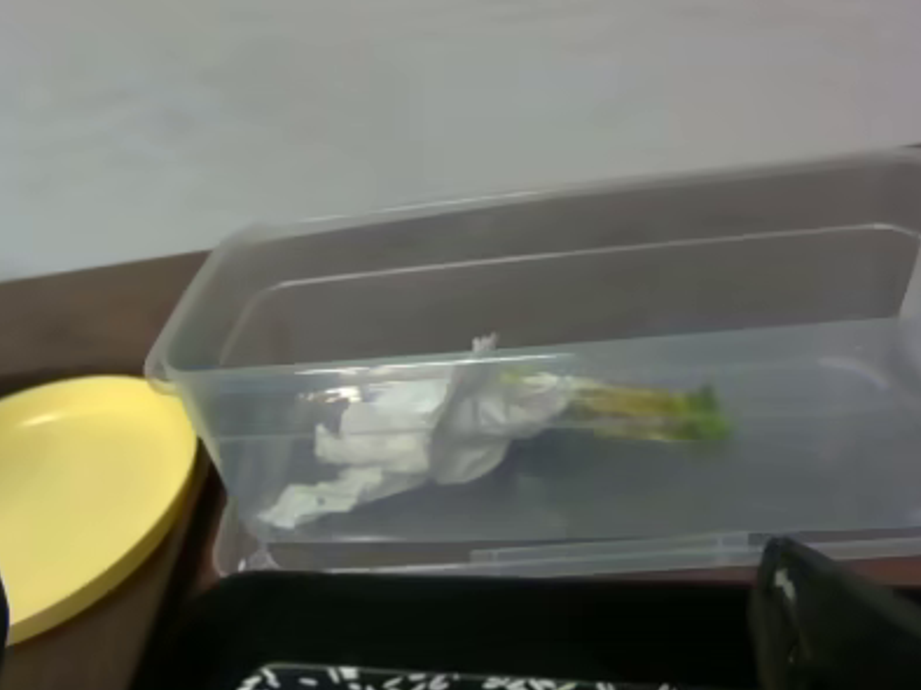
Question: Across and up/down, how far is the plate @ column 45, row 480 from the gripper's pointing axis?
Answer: left by 17.1 centimetres, then down by 16.8 centimetres

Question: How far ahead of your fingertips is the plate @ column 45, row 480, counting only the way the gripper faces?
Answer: 26.1 centimetres

